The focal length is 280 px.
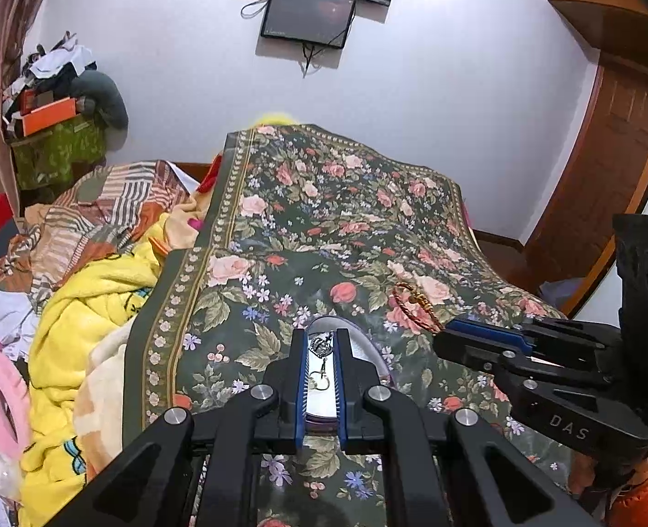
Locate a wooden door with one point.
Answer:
[620,132]

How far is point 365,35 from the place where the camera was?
3.411 feet

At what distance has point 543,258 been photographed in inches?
66.37

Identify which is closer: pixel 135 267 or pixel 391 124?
pixel 135 267

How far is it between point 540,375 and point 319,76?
1.453 meters

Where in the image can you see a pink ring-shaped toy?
(0,385)

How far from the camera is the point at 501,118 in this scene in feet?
4.424

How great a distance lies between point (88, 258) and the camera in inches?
17.93

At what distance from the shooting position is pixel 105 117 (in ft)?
3.161

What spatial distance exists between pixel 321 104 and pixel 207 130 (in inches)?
23.61

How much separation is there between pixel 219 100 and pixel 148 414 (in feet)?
4.644

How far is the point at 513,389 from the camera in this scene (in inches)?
3.61

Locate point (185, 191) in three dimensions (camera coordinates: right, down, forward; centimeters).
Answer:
(-43.8, -22.8, 80.0)

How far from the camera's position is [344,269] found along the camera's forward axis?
0.332 meters

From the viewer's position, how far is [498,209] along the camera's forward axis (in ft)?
5.966

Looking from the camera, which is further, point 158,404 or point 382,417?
point 158,404

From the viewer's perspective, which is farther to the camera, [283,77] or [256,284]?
[283,77]

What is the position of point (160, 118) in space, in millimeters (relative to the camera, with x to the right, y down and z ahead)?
(-848, -758, 1153)

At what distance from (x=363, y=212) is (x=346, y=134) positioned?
3.198ft
